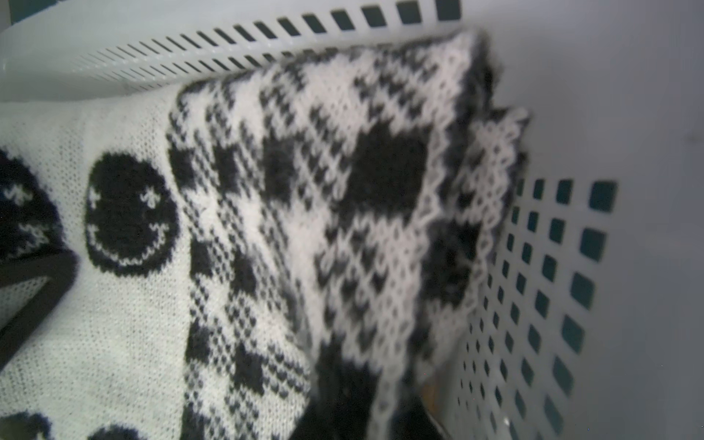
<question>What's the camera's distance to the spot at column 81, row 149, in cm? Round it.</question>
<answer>12 cm</answer>
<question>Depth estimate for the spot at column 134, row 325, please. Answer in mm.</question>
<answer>128 mm</answer>
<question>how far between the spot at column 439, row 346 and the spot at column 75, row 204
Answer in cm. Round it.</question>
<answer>18 cm</answer>
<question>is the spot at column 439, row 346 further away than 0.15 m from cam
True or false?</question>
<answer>False</answer>
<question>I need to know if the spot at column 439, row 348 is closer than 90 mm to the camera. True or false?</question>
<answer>True</answer>
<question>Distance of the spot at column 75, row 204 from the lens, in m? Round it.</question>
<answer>0.12 m</answer>
